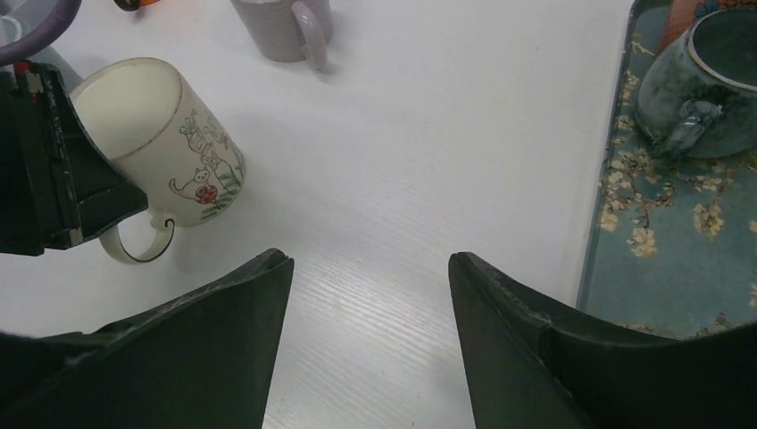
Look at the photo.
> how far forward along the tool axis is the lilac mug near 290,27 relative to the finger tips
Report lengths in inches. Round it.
About 12 inches.
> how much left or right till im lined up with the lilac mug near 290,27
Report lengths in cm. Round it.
8 centimetres left.
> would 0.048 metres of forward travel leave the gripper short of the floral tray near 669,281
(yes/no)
Yes.
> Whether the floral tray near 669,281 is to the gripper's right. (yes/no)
Yes.
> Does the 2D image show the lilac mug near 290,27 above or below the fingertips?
Above.
